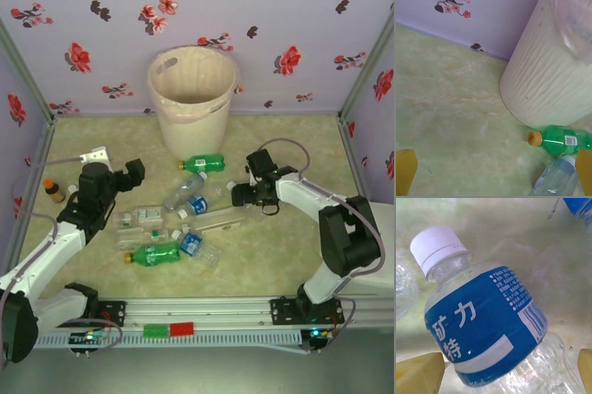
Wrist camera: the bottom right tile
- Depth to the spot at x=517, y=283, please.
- 3.4 inches
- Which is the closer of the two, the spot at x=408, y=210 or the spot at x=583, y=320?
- The spot at x=583, y=320
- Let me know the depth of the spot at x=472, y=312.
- 2.9 inches
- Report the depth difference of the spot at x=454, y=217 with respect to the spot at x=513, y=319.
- 2.5 inches
